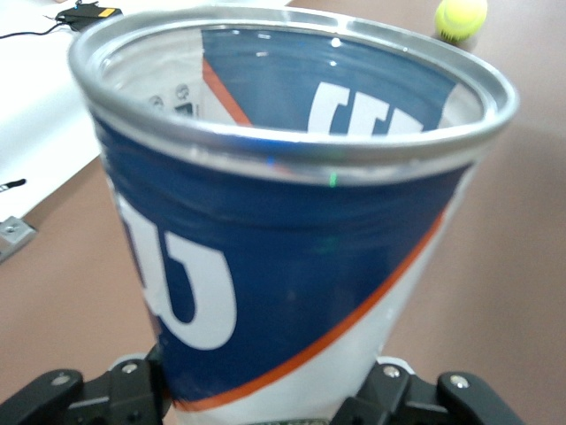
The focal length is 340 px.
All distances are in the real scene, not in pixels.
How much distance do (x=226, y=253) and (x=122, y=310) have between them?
281 millimetres

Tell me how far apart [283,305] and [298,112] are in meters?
0.095

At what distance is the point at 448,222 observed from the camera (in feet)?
1.176

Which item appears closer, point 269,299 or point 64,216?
point 269,299

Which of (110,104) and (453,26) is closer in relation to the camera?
(110,104)

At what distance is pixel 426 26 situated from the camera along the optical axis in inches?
23.94

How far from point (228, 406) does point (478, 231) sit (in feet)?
1.099

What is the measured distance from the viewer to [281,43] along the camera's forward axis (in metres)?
0.138

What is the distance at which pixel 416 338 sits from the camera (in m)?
0.290

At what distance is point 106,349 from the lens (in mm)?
292

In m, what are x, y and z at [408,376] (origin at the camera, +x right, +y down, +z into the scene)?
(0.040, 0.052, 0.111)

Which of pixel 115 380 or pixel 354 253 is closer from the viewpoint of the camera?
pixel 354 253

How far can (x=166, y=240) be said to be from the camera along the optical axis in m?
0.082

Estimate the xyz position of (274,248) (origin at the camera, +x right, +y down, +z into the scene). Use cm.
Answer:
(-0.3, 0.7, 7.8)

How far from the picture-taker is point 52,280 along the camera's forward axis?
1.099 feet

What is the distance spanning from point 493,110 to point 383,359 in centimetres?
9.3

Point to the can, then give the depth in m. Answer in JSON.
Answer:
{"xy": [284, 220], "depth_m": 0.075}

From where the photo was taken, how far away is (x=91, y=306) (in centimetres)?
31.6
